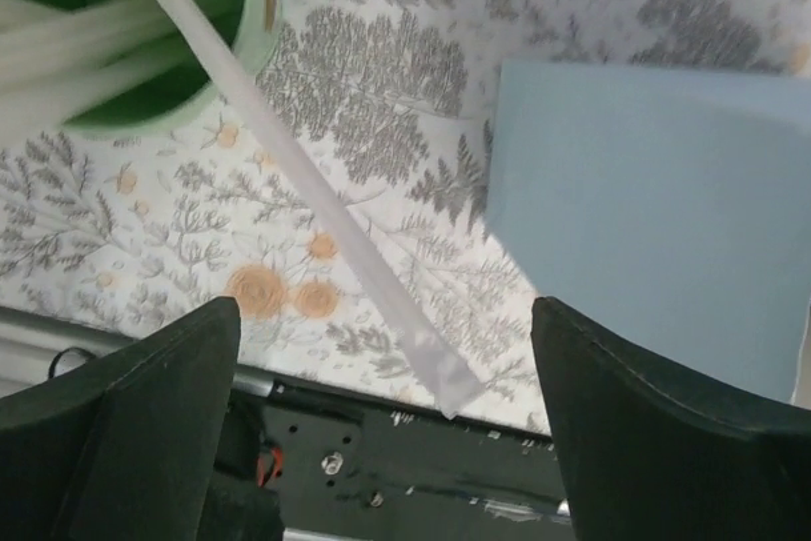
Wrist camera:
How far past the fingertips, in the pointing direction, is the mint-green cup at (x=148, y=111)?
(a) 6.2 in
(b) 3.5 in
=> (b)
Sideways move to line up with the pale blue bag at (x=682, y=180), please.
(a) 3.6 in to the right
(b) 3.6 in to the left
=> (a)
sideways offset the mint-green cup at (x=148, y=111) vs gripper
(a) 3.6 in to the right
(b) 3.6 in to the left
=> (b)
If we only count the gripper's forward direction, how far is the pale blue bag at (x=682, y=180) from the fingertips?
(a) 0.5 in
(b) 0.9 in
(c) 1.8 in
(d) 3.3 in
=> (c)
